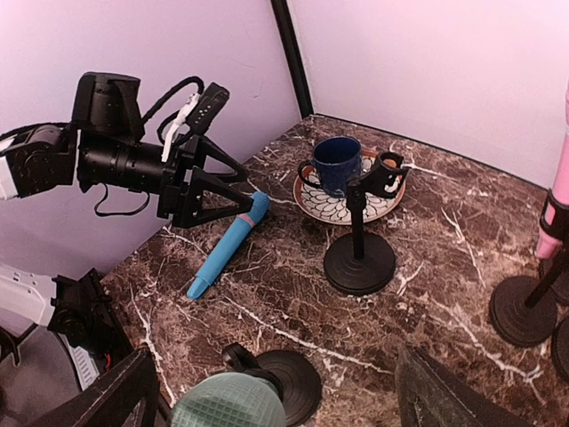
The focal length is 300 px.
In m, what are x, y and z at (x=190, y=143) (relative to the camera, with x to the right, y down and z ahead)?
(-0.098, -0.080, 0.332)

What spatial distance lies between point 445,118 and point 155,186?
0.584m

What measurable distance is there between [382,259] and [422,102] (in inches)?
15.10

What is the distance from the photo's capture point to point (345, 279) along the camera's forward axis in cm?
42.5

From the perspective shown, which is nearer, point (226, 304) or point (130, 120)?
point (130, 120)

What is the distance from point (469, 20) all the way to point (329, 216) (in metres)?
0.450

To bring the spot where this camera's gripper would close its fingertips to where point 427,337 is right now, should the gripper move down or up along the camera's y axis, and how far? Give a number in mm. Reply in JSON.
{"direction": "down", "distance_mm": 111}

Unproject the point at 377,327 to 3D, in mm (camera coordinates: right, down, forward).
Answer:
(137, 154, 377)

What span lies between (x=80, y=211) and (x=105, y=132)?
0.357 metres

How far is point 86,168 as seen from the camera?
289 millimetres

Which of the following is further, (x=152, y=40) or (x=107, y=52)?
(x=152, y=40)

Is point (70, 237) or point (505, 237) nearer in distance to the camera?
point (505, 237)

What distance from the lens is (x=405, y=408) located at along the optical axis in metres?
0.083

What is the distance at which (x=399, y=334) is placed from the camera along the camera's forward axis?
36.2 centimetres

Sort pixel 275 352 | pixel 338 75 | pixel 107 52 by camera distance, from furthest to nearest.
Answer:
pixel 338 75 → pixel 107 52 → pixel 275 352

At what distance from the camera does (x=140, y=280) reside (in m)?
0.548

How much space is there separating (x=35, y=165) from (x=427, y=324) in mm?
504

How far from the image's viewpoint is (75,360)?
1.436 feet

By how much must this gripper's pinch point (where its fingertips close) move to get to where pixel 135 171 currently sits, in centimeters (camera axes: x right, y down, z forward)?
(-15.2, -9.8, 20.9)

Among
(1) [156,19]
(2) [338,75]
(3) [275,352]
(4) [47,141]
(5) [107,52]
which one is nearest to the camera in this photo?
(4) [47,141]

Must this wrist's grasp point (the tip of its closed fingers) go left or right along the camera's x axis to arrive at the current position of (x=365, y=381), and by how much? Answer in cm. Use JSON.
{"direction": "right", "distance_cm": 11.1}

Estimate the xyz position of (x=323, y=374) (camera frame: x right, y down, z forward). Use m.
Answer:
(0.060, 0.207, 0.352)

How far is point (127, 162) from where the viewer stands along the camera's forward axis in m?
0.297

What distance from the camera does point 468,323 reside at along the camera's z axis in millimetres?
338

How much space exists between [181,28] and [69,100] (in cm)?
27.6

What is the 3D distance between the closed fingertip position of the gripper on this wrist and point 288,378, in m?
0.305

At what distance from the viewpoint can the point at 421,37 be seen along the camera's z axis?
0.484 meters
